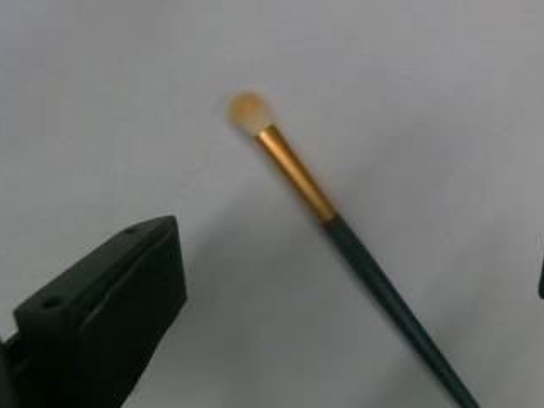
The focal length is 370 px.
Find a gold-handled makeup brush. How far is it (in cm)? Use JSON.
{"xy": [250, 114], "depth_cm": 11.7}
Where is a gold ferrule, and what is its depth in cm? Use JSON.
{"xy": [271, 140], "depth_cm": 11.8}
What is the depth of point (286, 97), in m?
0.12
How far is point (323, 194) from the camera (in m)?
0.13
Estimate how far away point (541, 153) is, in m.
0.14
